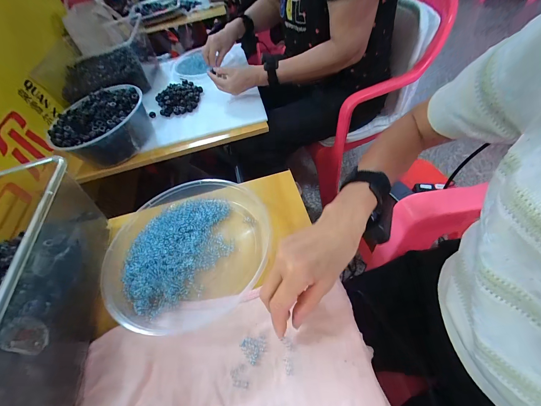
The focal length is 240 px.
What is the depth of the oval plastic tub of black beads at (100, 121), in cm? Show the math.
Edges: (47, 131), (152, 131)
Physical span ≈ 26.6 cm
Span in pixels = 152 - 47 = 105 px
Distance from the camera = focal length * physical span / span in pixels = 240 * 26.6 / 105 = 60.8 cm
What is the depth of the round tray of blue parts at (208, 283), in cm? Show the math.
Edges: (102, 260), (267, 259)
Physical span ≈ 24.4 cm
Span in pixels = sqrt((267 - 102)^2 + (260 - 259)^2) = 165 px
Distance from the camera = focal length * physical span / span in pixels = 240 * 24.4 / 165 = 35.5 cm
